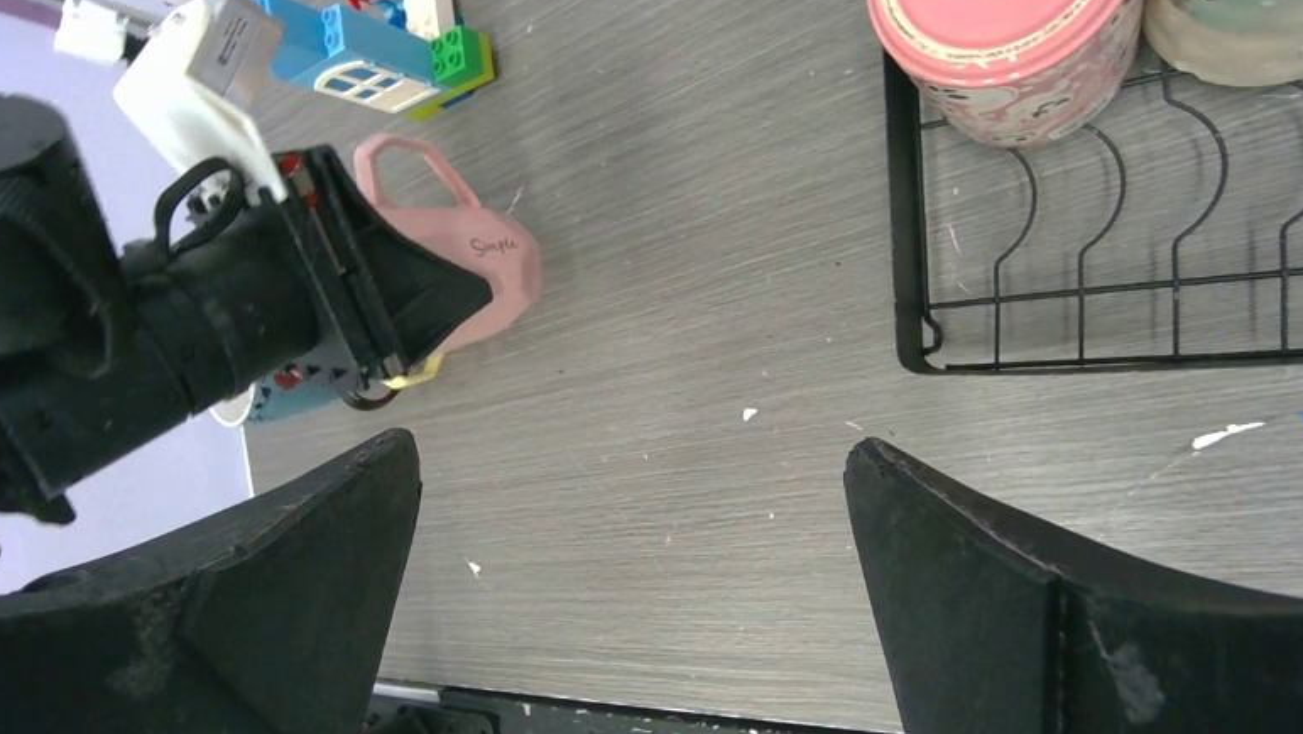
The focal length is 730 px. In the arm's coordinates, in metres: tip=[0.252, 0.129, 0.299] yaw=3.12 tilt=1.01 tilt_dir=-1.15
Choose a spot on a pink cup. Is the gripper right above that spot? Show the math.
Pink cup: at (1004, 26)
Where the gripper would land: (941, 397)
Offset right in the picture ≈ 0.051 m
Offset up in the picture ≈ 0.128 m
Picture right, in the arm's axes = (cos(yaw), sin(yaw)) = (cos(3.12), sin(3.12)) = (-1.000, 0.022)
Picture up, in the arm's axes = (-sin(yaw), cos(yaw)) = (-0.022, -1.000)
Move = offset right * picture right + offset up * picture up = 0.051 * (-1.000, 0.022) + 0.128 * (-0.022, -1.000) = (-0.054, -0.127) m
Target = tip + move = (0.252, 0.129) + (-0.054, -0.127) = (0.198, 0.002) m
Length of the move = sqrt((-0.054)^2 + (-0.127)^2) = 0.138 m
Lined up (within 0.02 m)? 0.138 >= 0.02, so no
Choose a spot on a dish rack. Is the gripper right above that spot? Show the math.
Dish rack: at (1148, 246)
Where the gripper would land: (941, 397)
Offset right in the picture ≈ 0.092 m
Offset up in the picture ≈ 0.071 m
Picture right, in the arm's axes = (cos(yaw), sin(yaw)) = (cos(3.12), sin(3.12)) = (-1.000, 0.022)
Picture up, in the arm's axes = (-sin(yaw), cos(yaw)) = (-0.022, -1.000)
Move = offset right * picture right + offset up * picture up = 0.092 * (-1.000, 0.022) + 0.071 * (-0.022, -1.000) = (-0.094, -0.069) m
Target = tip + move = (0.252, 0.129) + (-0.094, -0.069) = (0.158, 0.060) m
Length of the move = sqrt((-0.094)^2 + (-0.069)^2) = 0.117 m
Lined up (within 0.02 m)? 0.117 >= 0.02, so no
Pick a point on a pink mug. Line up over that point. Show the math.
Pink mug: at (467, 234)
Where the gripper would land: (941, 397)
Offset right in the picture ≈ -0.208 m
Offset up in the picture ≈ 0.087 m
Picture right, in the arm's axes = (cos(yaw), sin(yaw)) = (cos(3.12), sin(3.12)) = (-1.000, 0.022)
Picture up, in the arm's axes = (-sin(yaw), cos(yaw)) = (-0.022, -1.000)
Move = offset right * picture right + offset up * picture up = -0.208 * (-1.000, 0.022) + 0.087 * (-0.022, -1.000) = (0.206, -0.092) m
Target = tip + move = (0.252, 0.129) + (0.206, -0.092) = (0.458, 0.037) m
Length of the move = sqrt(0.206^2 + (-0.092)^2) = 0.226 m
Lined up already (within 0.02 m)? 0.226 >= 0.02, so no
